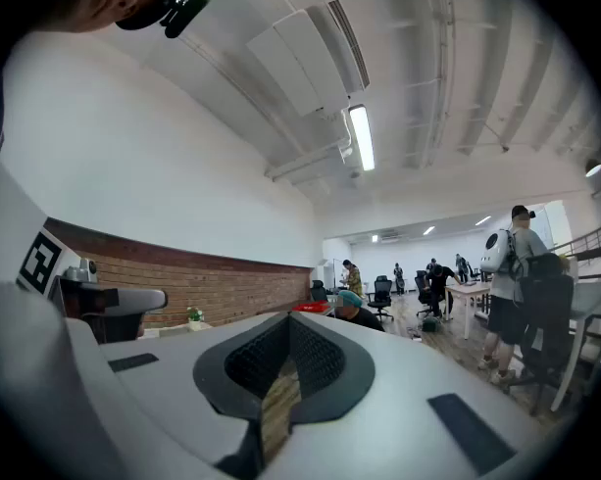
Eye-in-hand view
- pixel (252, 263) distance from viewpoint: 1.9 m.
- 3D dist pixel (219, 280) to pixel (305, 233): 2.2 m.
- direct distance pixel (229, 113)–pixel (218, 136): 0.4 m.
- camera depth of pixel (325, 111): 1.3 m.
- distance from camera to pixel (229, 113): 1.4 m.
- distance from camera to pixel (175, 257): 1.1 m.
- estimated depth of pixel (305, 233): 3.3 m.
